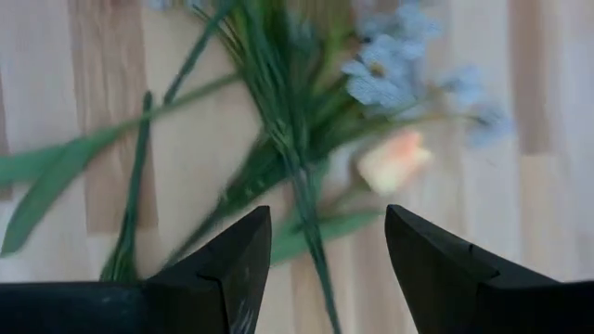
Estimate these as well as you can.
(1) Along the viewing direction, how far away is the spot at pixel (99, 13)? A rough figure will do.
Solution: Close to 20 cm.
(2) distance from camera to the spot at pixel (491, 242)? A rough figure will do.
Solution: Roughly 22 cm.
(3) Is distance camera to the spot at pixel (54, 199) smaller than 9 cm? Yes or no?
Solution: no
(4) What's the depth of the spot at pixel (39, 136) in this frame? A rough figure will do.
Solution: That's 19 cm.
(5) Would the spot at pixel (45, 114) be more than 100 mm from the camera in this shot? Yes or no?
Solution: yes
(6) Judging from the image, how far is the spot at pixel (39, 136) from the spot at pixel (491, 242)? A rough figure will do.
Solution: Around 33 cm, point to point.
